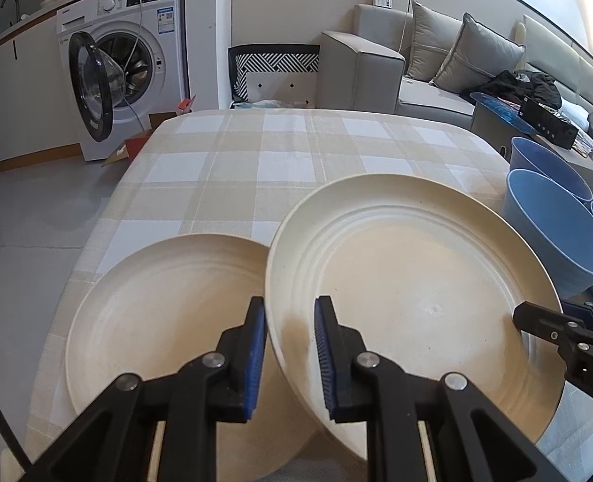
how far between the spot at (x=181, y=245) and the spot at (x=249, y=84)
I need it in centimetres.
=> roughly 161.2 cm
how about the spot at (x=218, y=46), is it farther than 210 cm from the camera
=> no
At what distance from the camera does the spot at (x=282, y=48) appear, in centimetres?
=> It's about 139.3 cm away.
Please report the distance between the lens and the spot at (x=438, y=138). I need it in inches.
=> Close to 19.5 in.
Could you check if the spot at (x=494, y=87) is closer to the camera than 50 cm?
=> no
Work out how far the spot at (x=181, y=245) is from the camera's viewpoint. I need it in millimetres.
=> Roughly 234 mm.
